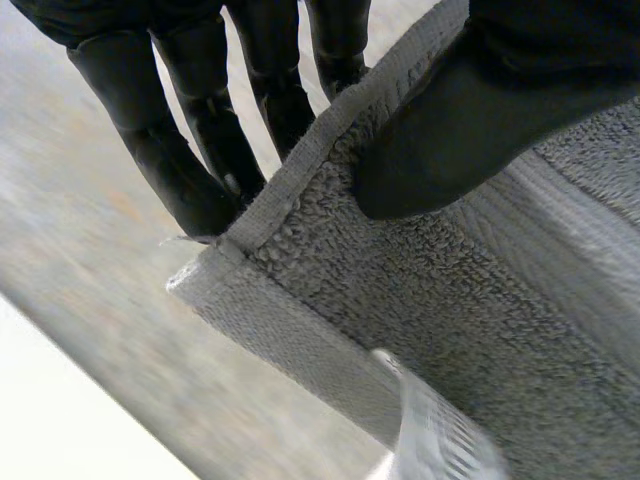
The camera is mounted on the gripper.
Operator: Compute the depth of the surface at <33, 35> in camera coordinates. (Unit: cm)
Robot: The surface at <33, 35> sits about 59.3 cm away.
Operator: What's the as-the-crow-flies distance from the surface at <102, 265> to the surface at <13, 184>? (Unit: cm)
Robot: Close to 17.8 cm.
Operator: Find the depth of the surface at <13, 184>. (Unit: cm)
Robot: The camera is 59.0 cm from the surface at <13, 184>.
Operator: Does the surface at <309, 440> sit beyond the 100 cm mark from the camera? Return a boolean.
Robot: False
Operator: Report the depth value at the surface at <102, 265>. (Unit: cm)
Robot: 60.6 cm or so.
